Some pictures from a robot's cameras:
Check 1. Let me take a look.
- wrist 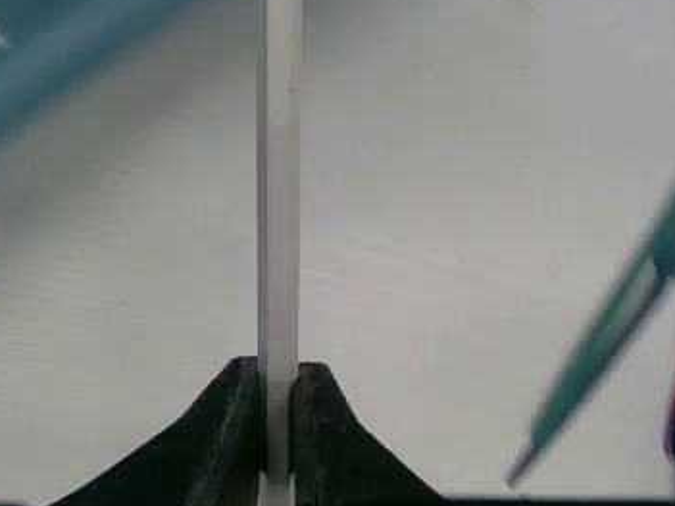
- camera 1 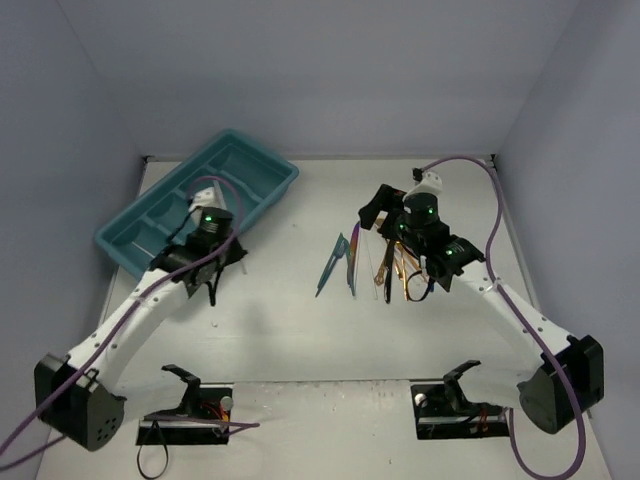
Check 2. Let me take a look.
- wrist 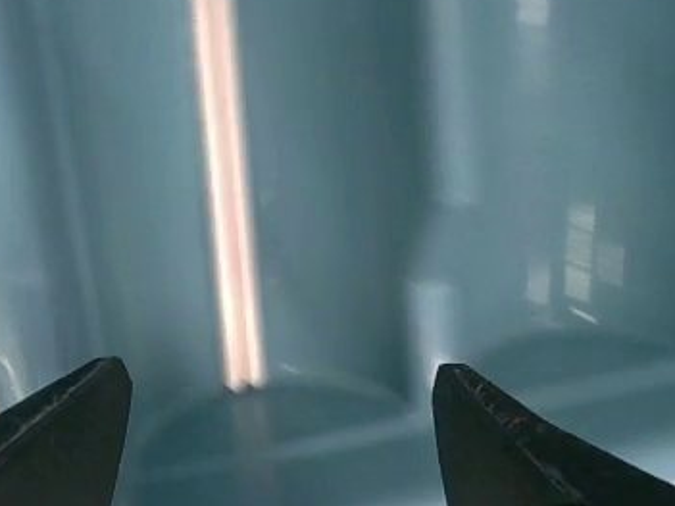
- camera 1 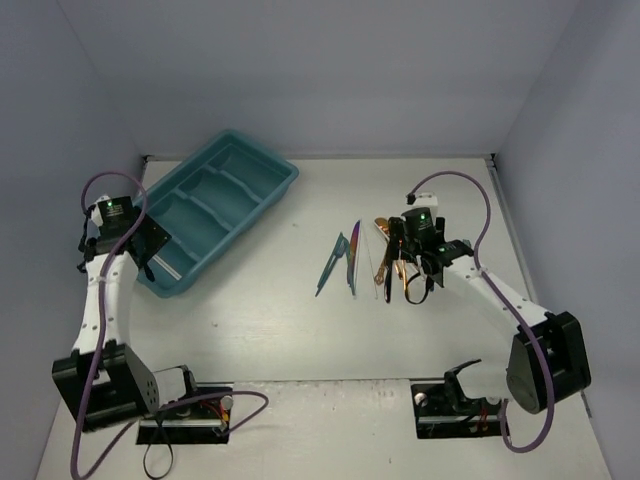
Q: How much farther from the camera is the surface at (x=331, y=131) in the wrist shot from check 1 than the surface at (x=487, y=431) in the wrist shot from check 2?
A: 218 mm
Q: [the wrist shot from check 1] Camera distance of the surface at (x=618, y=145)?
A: About 373 mm
